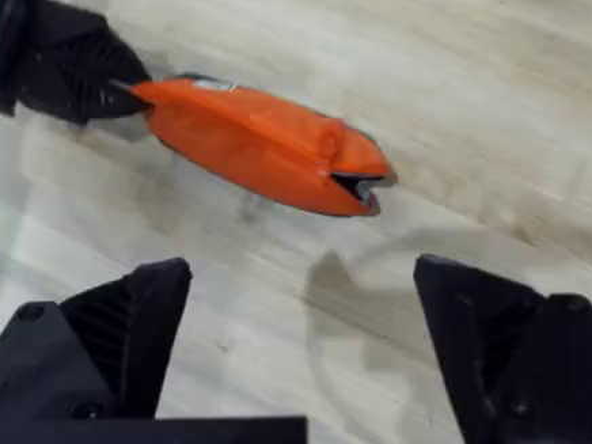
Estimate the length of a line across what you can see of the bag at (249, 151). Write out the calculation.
Real span ~ 8.1 cm
Edges: (237, 184), (272, 95)
Span in pixels = sqrt((272 - 237)**2 + (184 - 95)**2) = 96 px
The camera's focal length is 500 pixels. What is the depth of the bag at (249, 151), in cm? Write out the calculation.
Depth = focal length * real span / span in pixels = 500 * 8.1 / 96 = 42.2 cm
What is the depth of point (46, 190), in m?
0.516
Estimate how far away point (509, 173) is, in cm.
44.4
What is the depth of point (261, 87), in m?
0.485
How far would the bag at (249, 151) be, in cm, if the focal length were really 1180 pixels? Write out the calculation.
Depth = focal length * real span / span in pixels = 1180 * 8.1 / 96 = 99.6 cm
